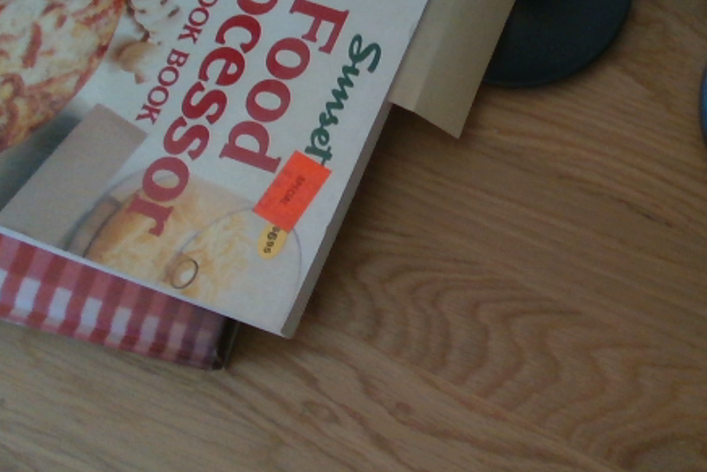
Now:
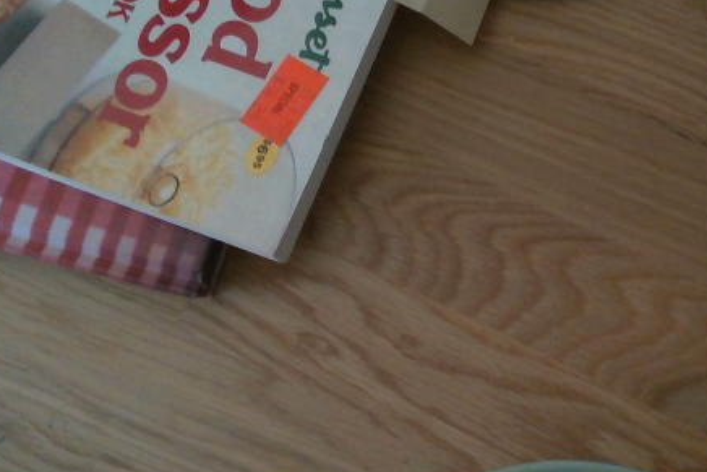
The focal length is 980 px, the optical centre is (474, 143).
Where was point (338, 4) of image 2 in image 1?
[339, 105]
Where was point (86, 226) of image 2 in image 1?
[115, 306]
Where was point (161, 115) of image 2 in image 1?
[183, 206]
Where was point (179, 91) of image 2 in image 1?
[199, 184]
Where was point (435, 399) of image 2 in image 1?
[426, 462]
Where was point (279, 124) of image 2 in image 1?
[287, 212]
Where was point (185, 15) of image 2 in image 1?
[205, 117]
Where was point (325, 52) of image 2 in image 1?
[327, 148]
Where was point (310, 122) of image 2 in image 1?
[314, 211]
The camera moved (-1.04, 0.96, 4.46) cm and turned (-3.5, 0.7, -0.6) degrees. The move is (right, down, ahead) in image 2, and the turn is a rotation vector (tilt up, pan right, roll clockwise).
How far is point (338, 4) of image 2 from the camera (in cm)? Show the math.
In image 1: (339, 105)
Lens distortion: small
Corrected for the turn = (339, 105) rotated by (3.5, -0.7, 0.6) degrees = (327, 43)
Disparity in y = 43 − 4 = 39 px
Pixels from centre = 43 − 143 = -100 px
Depth = (focal length × move down − pixels from centre × move ahead) / disparity = (980 × 0.96 − (-100) × 4.46) / 39 = (940.8 − (-446)) / 39 = 1386.8 / 39 = 35.6 cm
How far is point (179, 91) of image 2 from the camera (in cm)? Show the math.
In image 1: (199, 184)
Lens distortion: small
Corrected for the turn = (199, 184) rotated by (3.5, -0.7, 0.6) degrees = (186, 121)
Disparity in y = 121 − 91 = 30 px
Pixels from centre = 121 − 143 = -22 px
Depth = (focal length × move down − pixels from centre × move ahead) / disparity = (980 × 0.96 − (-22) × 4.46) / 30 = (940.8 − (-98.12)) / 30 = 1038.92 / 30 = 34.6 cm
